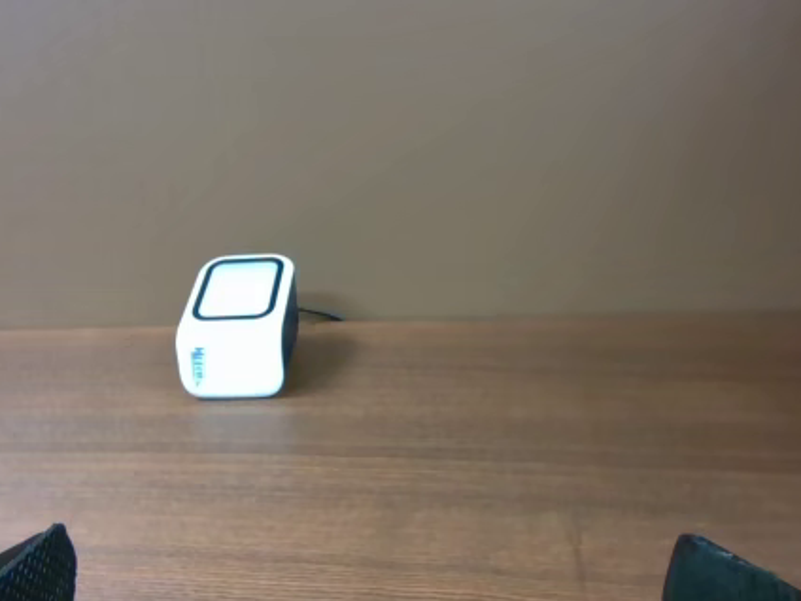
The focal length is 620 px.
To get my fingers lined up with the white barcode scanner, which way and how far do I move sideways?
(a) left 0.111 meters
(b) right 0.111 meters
a
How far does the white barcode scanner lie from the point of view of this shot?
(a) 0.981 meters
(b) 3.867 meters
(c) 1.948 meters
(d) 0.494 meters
d
